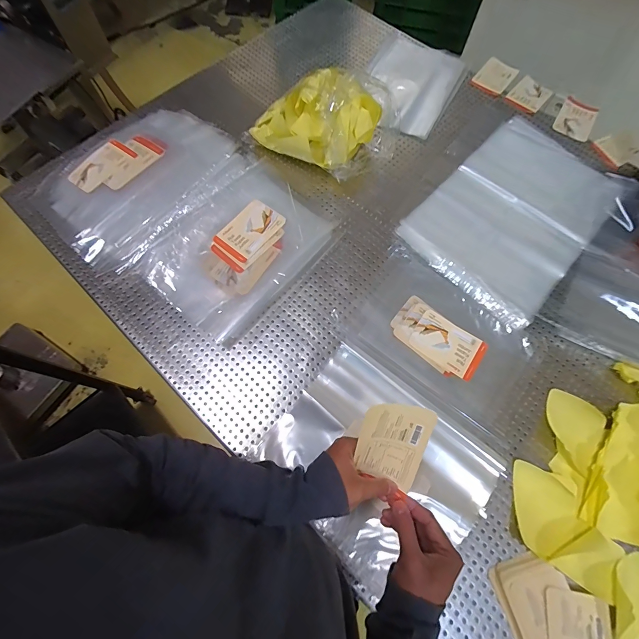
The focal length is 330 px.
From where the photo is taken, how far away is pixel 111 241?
0.608 metres

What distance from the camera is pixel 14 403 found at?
1.181 m

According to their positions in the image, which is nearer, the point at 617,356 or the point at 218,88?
the point at 617,356

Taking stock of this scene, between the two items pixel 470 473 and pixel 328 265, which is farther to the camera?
pixel 328 265

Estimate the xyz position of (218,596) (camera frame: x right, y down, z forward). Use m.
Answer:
(-0.071, 0.195, 0.235)

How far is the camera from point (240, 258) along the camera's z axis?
0.643 m

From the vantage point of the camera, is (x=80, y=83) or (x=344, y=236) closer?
(x=344, y=236)

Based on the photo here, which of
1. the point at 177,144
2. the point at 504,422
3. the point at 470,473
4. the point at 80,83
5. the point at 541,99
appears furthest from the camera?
the point at 80,83

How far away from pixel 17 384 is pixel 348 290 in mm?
1311

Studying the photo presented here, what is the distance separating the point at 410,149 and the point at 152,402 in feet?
4.106

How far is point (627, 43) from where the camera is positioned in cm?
121.3

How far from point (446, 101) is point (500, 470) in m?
0.817

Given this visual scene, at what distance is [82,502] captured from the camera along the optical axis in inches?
10.40

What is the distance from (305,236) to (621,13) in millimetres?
1516

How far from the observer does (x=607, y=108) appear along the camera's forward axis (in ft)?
4.378

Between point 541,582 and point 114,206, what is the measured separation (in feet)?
3.071

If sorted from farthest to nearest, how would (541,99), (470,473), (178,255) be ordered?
(541,99) > (178,255) > (470,473)

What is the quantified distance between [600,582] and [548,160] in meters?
0.817

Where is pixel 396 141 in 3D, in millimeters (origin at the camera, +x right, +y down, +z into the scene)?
(176, -404, 757)

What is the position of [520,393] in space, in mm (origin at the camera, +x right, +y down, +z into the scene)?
(359, 132, 593)

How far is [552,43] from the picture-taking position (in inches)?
52.30

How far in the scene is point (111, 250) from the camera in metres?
0.618

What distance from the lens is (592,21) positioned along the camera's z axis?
1230 millimetres
